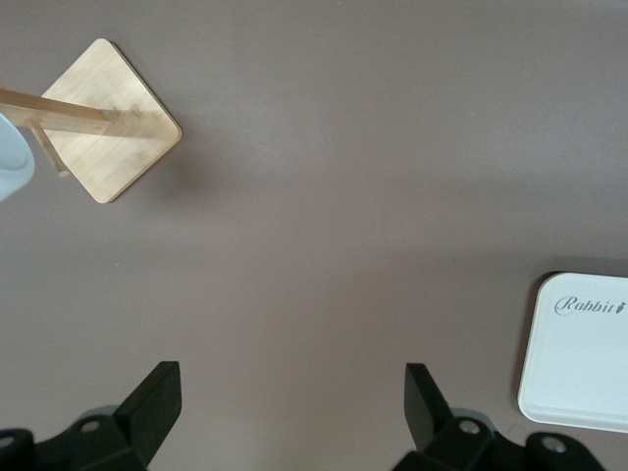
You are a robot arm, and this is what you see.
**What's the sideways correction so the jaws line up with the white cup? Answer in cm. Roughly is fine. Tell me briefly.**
I'd say 21 centimetres left.

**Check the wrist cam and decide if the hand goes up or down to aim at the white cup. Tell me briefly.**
Up, toward the white cup.

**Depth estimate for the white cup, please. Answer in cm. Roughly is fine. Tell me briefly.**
Somewhere near 28 centimetres.

